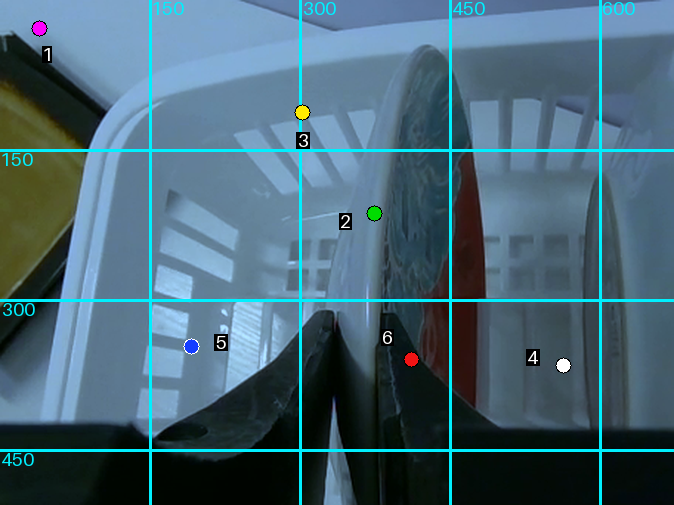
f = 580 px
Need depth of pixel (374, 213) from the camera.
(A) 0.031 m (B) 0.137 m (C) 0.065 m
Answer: B
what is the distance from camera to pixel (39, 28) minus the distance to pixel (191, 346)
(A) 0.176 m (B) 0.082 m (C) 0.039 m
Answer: A
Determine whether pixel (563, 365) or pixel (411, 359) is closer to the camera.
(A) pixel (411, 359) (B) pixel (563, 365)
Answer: A
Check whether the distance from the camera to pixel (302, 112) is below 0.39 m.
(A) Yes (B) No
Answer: A
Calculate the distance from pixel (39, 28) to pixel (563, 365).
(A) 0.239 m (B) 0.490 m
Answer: B
